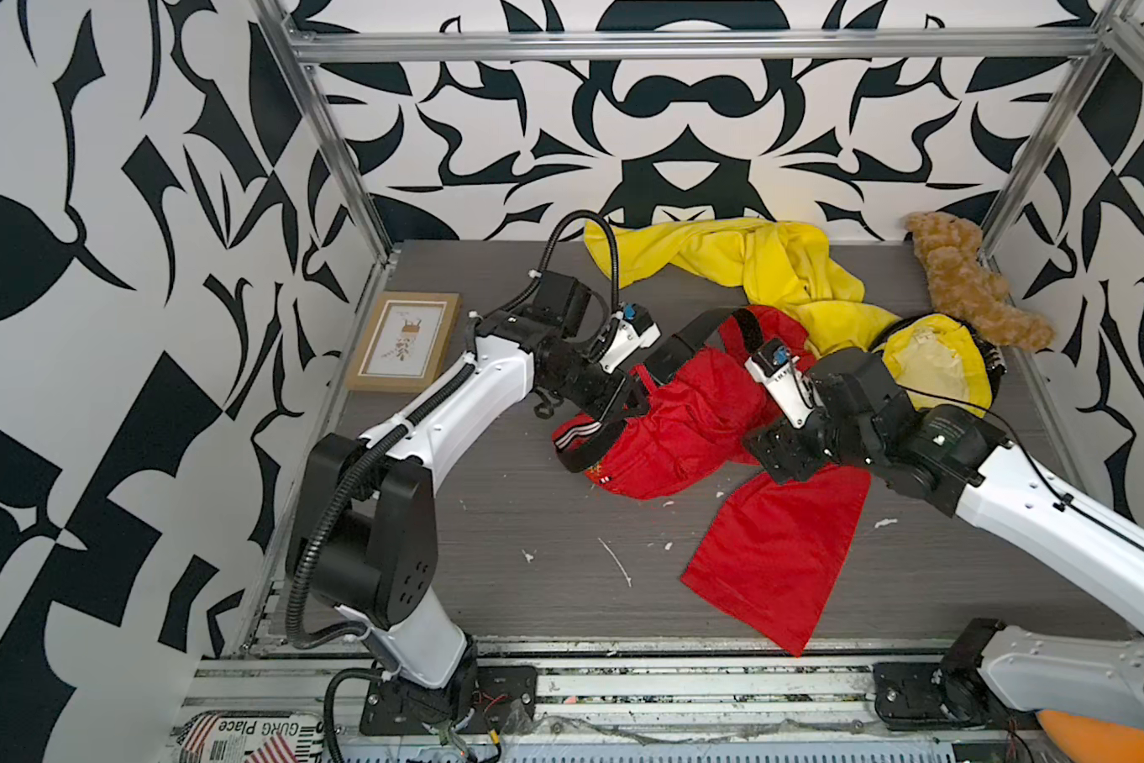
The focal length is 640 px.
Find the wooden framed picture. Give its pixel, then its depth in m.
(404, 343), 1.066 m
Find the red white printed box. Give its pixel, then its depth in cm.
(214, 745), 69.6 cm
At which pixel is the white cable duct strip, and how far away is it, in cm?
(504, 762), 71.5 cm
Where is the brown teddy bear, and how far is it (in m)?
(962, 282), 1.069 m
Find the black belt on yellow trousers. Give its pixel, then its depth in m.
(997, 371), 1.020 m
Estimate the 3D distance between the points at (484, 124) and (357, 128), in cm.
20.5
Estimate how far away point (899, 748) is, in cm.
72.5
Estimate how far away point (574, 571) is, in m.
0.85
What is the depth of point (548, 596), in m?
0.85
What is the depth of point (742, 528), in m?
0.88
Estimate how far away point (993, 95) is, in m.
1.03
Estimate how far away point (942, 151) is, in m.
1.11
